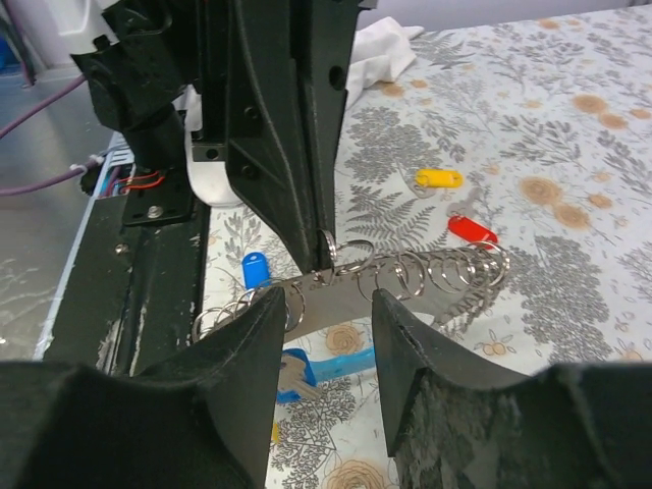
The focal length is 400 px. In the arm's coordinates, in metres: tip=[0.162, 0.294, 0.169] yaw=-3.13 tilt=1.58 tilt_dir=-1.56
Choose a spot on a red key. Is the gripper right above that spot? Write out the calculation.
Red key: pixel (460, 224)
Going straight down, the gripper lands at: (346, 428)
Offset right in the image ≈ 0.112 m
Offset up in the image ≈ 0.176 m
Image right, in the arm's axes = (cos(yaw), sin(yaw)) = (cos(-3.13), sin(-3.13)) = (-1.000, -0.012)
Image up, in the arm's axes = (-sin(yaw), cos(yaw)) = (0.012, -1.000)
Move = offset right × image right + offset up × image up = 0.112 × (-1.000, -0.012) + 0.176 × (0.012, -1.000) = (-0.110, -0.177) m
Target = tip + move = (0.162, 0.294) + (-0.110, -0.177) = (0.052, 0.117) m
Distance to move = √((-0.110)² + (-0.177)²) = 0.208 m
Lined up (within 0.02 m)? 0.208 ≥ 0.02, so no
